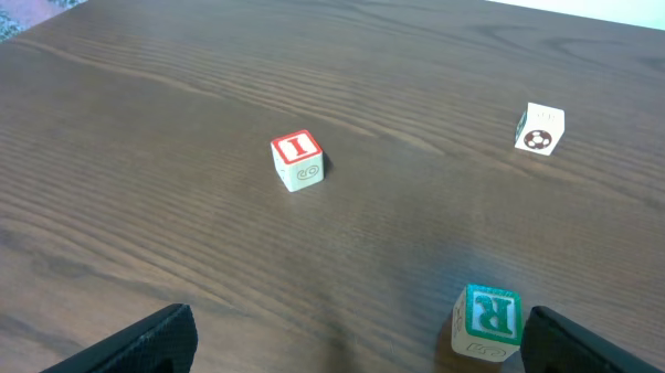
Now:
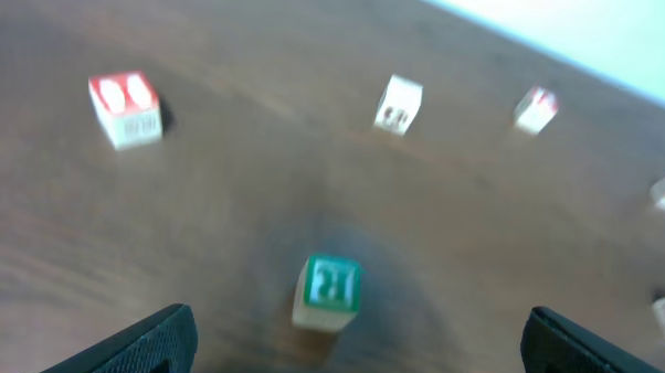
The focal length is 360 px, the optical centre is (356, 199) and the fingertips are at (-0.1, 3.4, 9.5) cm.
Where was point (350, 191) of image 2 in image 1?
[497, 220]
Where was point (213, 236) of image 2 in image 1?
[372, 266]
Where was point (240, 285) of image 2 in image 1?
[399, 311]
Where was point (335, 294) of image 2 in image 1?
[497, 324]
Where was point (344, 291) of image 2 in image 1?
[506, 322]
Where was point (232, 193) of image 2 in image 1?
[385, 226]
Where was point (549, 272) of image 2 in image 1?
out of view
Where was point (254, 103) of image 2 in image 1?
[397, 143]
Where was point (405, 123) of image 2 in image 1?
[549, 146]
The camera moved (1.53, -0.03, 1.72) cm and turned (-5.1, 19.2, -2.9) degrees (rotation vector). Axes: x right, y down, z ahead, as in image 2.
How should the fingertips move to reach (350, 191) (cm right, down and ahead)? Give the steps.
Match in image 1: (497, 220)
Lens distortion: small
Corrected for the turn = (497, 220) rotated by (5.1, -19.2, 2.9) degrees = (369, 191)
Parallax in x = 369 - 350 = 19 px
Pixels from centre = 369 - 356 = 13 px
Depth = (focal length * move right - pixels from centre * move ahead) / parallax = (360 * 1.53 - 13 * 1.72) / 19 = (550.8 - 22.36) / 19 = 528.44 / 19 = 27.8 cm
Right of the camera = (x - centre x) * depth / focal length = (350 - 356) * 27.8 / 360 = -0.5 cm
Down from the camera = (y - centre y) * depth / focal length = (191 - 199) * 27.8 / 360 = -0.6 cm
Offset = (right, down, depth) - fingertips = (-0.5, -0.6, 27.8) - (-0.1, 3.4, 9.5) = (-0.4, -4.0, 18.3) cm
Between the fingers? no
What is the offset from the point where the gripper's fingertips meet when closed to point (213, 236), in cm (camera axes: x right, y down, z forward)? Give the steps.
Match in image 1: (372, 266)
Lens distortion: small
Corrected for the turn = (372, 266) rotated by (5.1, -19.2, 2.9) degrees = (246, 233)
Parallax in x = 246 - 213 = 33 px
Pixels from centre = 246 - 356 = -110 px
Depth = (focal length * move right - pixels from centre * move ahead) / parallax = (360 * 1.53 - (-110) * 1.72) / 33 = (550.8 - (-189.2)) / 33 = 740 / 33 = 22.4 cm
Right of the camera = (x - centre x) * depth / focal length = (213 - 356) * 22.4 / 360 = -8.9 cm
Down from the camera = (y - centre y) * depth / focal length = (236 - 199) * 22.4 / 360 = 2.3 cm
Offset = (right, down, depth) - fingertips = (-8.9, 2.3, 22.4) - (-0.1, 3.4, 9.5) = (-8.8, -1.1, 12.9) cm
Between the fingers? no
